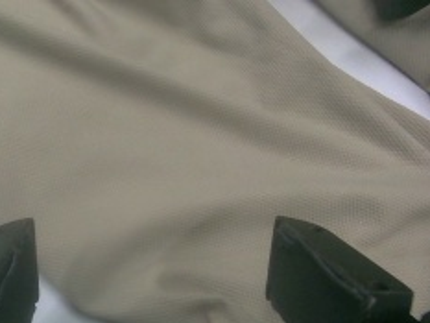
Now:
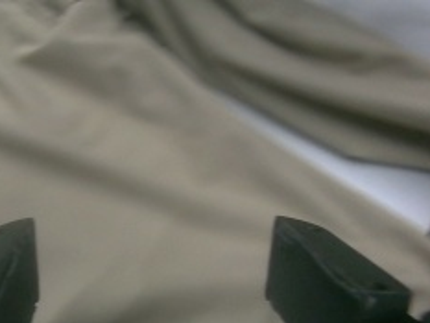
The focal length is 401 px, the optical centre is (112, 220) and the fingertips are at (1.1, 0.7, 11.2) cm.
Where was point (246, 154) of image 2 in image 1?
[315, 81]
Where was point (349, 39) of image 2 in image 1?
out of view
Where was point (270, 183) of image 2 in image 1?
[339, 108]
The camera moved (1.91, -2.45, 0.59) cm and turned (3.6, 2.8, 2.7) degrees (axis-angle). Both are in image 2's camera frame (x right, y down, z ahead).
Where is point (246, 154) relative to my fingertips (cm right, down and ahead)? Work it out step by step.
Match in image 1: (315, 81)
Lens distortion: small
Without the rotation = (315, 81) rotated by (-3.6, -2.8, -2.7) degrees = (281, 103)
Disparity in y = 103 - 154 = -51 px
Pixels from centre = 103 - 220 = -117 px
Depth = (focal length * move down - pixels from centre * move ahead) / disparity = (401 * (-2.45) - (-117) * 0.59) / (-51) = (-982.45 - (-69.03)) / (-51) = -913.42 / (-51) = 17.9 cm
Right of the camera = (x - centre x) * depth / focal length = (246 - 112) * 17.9 / 401 = 6.0 cm
Down from the camera = (y - centre y) * depth / focal length = (154 - 220) * 17.9 / 401 = -2.9 cm
Offset = (right, down, depth) - fingertips = (6.0, -2.9, 17.9) - (1.1, 0.7, 11.2) = (4.9, -3.6, 6.7) cm
If I closed now, would that point be between the fingertips? no
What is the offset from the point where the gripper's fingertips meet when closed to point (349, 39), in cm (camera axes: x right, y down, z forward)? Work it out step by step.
Match in image 1: out of view, so can't triangulate
Depth by eye ≈ 21.1 cm
Right of the camera ≈ 12.6 cm
Down from the camera ≈ -9.7 cm
Offset = (right, down, depth) - fingertips = (12.6, -9.7, 21.1) - (1.1, 0.7, 11.2) = (11.5, -10.4, 9.9) cm
If I closed now, would that point be between the fingertips? no
